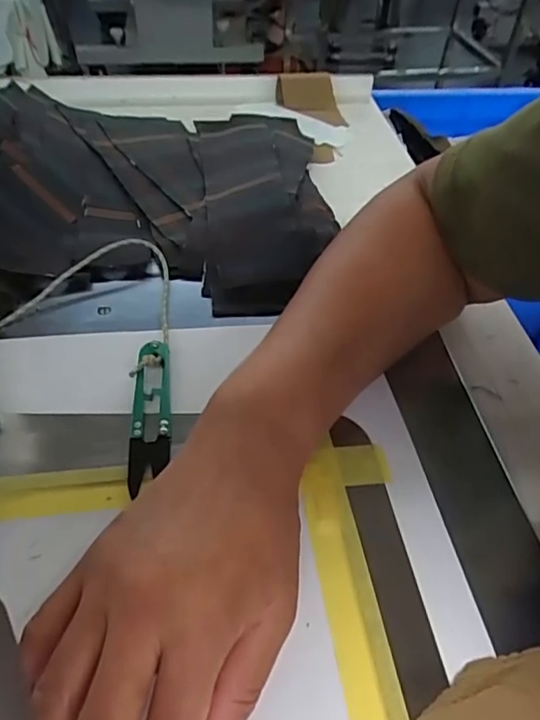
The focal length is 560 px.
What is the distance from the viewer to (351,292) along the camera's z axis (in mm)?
307

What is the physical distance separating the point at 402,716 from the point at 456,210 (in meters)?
0.252

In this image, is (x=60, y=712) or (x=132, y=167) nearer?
(x=60, y=712)

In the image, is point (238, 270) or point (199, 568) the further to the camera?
point (238, 270)

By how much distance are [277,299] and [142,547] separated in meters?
0.215

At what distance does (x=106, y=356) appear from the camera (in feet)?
1.151

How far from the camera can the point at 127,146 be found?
0.532m

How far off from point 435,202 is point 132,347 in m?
0.205

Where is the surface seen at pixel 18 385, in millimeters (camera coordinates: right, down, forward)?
(-150, 15, 328)

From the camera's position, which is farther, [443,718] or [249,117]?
[249,117]

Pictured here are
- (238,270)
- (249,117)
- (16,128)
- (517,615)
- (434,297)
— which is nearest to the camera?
(517,615)

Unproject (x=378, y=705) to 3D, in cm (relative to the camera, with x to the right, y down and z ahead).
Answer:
(4.4, 14.0, 22.5)

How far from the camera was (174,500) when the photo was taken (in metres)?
0.229

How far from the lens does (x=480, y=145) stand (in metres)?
0.311

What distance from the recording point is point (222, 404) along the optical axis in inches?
10.39

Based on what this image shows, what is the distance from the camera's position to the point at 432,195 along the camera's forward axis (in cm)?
33.6

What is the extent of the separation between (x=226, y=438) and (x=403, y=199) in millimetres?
194

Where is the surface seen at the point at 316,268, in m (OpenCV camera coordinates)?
(0.027, -0.054, 0.329)

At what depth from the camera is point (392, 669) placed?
23.5cm

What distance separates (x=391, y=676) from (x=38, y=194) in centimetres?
41.1

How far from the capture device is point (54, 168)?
0.470 metres

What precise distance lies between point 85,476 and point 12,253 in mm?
191

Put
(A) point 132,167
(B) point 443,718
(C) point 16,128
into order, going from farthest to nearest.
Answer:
(A) point 132,167
(C) point 16,128
(B) point 443,718
